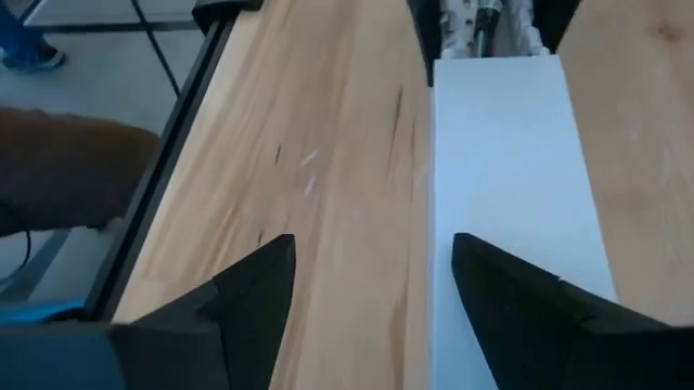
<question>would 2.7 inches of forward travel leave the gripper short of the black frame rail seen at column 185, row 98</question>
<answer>yes</answer>
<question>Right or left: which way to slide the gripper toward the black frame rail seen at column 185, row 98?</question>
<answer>left</answer>
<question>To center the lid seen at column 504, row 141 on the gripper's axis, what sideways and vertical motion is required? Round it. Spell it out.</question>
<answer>right: two inches / up: one inch</answer>
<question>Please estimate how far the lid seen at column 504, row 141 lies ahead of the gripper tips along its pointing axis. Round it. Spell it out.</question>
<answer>one inch</answer>
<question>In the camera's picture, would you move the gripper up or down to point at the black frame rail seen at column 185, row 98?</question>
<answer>up</answer>
